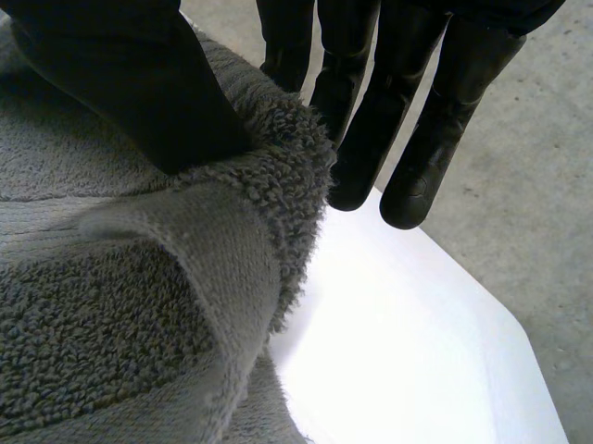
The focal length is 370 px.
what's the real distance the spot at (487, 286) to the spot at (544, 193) Approx. 0.189m
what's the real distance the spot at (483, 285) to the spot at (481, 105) Approx. 0.321m
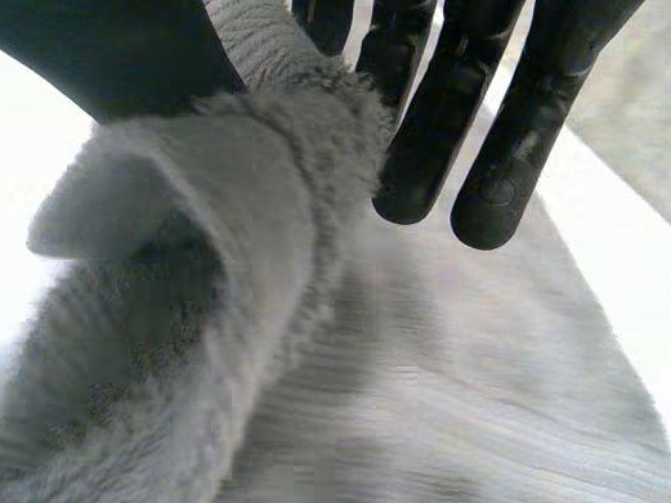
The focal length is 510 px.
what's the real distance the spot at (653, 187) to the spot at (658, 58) Approx. 0.163m
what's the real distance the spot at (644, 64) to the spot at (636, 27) Approx. 0.049m
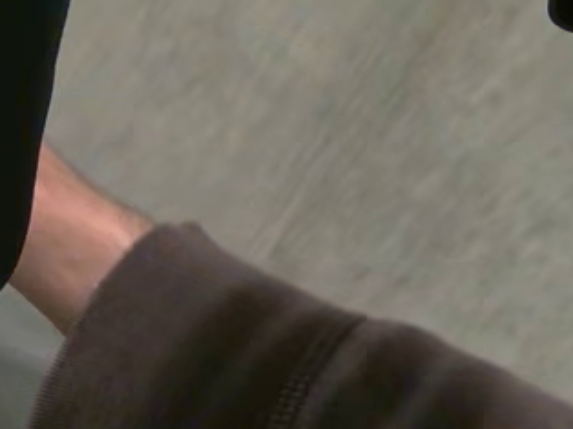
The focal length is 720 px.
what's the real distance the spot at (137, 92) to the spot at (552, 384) Approx. 0.517m
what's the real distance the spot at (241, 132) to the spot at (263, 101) Approx. 0.039m
